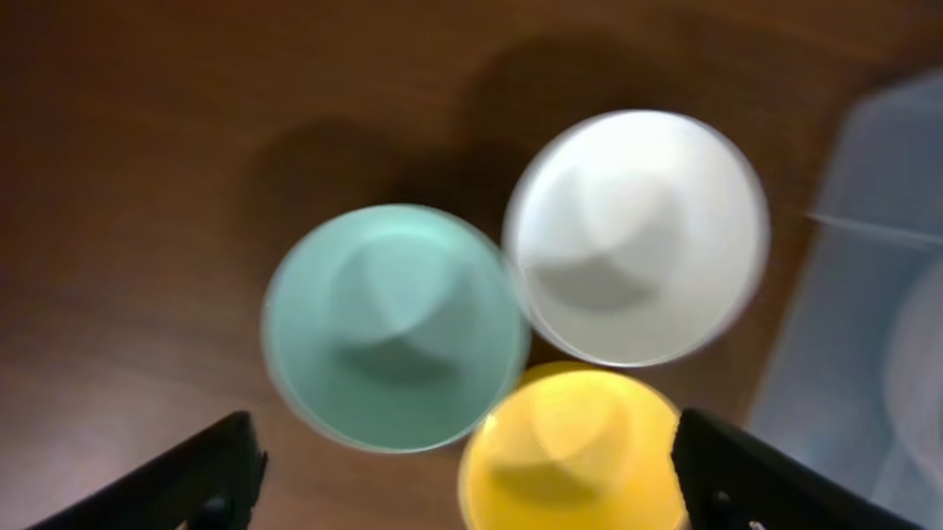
Need the vertical delta between the gripper's pointing axis and the yellow bowl at (568, 468) in tool coordinates. I need it in cm. Use a full sentence.
Answer:
In the wrist camera image, the vertical offset of the yellow bowl at (568, 468) from the gripper's pointing line is 16.6 centimeters down.
What is the projected distance from the fingertips to the white bowl at (637, 221) along the approach direction? I need it in cm. Use a full sentence.
Answer:
The approach depth from the fingertips to the white bowl at (637, 221) is about 18.1 centimeters.
How far should you strafe to line up with the white bowl at (637, 221)? I need it in cm. Use a full sentence.
Answer:
I need to move sideways to line up with the white bowl at (637, 221), and the move is 9.2 centimeters right.
How far into the scene is the yellow bowl at (568, 468), counting from the camera? I need it in cm. Use a full sentence.
Answer:
As far as I can tell, the yellow bowl at (568, 468) is 29.0 centimeters from the camera.
